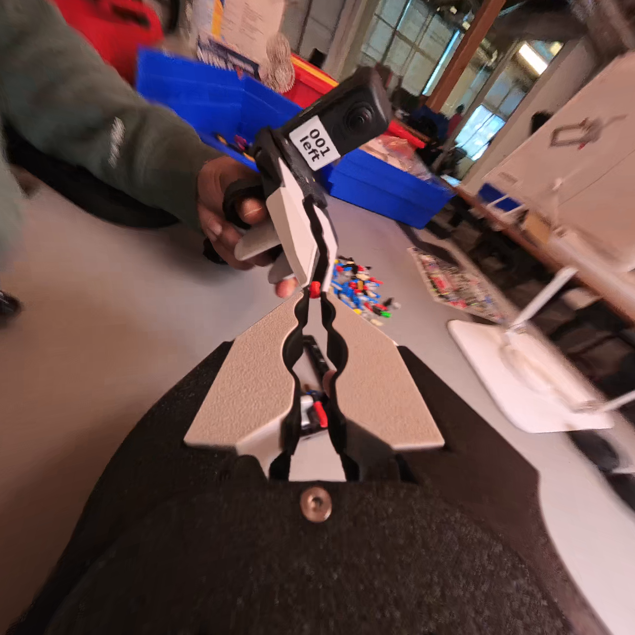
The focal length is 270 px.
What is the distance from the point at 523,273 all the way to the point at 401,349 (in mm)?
1961

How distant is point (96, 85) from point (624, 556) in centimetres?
62.3

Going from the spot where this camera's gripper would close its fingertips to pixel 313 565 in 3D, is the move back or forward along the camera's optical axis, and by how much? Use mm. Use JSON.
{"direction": "back", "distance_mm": 110}

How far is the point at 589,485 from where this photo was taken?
0.277 metres

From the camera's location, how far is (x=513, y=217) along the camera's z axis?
1761 mm

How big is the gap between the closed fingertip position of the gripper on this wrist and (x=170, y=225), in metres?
0.229

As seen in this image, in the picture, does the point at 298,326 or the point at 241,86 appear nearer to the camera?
the point at 298,326

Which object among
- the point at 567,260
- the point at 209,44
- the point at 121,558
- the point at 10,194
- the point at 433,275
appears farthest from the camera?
the point at 209,44

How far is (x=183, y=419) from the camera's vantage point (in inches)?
2.70

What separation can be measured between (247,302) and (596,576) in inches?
14.32

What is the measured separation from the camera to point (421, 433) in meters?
0.066

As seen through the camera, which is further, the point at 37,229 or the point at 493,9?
the point at 493,9

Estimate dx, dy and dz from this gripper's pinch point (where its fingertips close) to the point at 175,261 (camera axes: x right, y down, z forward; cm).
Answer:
(-13.8, -4.0, 10.6)

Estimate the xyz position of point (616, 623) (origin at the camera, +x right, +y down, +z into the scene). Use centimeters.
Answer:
(21.4, 21.8, 19.0)

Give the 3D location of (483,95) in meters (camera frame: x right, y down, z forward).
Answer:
(2.989, -4.003, 4.802)

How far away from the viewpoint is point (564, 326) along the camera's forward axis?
1.627 m

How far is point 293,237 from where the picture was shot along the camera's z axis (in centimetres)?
15.3

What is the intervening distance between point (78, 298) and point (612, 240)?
0.499 metres

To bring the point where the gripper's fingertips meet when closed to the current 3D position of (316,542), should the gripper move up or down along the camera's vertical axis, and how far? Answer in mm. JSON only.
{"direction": "down", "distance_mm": 52}

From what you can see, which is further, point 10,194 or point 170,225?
point 170,225

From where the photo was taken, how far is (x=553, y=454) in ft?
0.945

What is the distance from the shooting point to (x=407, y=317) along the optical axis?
36.3 centimetres

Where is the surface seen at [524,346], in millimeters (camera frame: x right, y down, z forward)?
(338, 48, 436)

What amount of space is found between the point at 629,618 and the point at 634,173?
1.339 ft

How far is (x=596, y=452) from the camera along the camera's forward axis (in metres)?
0.296

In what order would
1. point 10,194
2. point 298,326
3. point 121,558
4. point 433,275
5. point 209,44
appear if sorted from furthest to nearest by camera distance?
1. point 209,44
2. point 433,275
3. point 10,194
4. point 298,326
5. point 121,558

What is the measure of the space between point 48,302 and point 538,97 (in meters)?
5.859
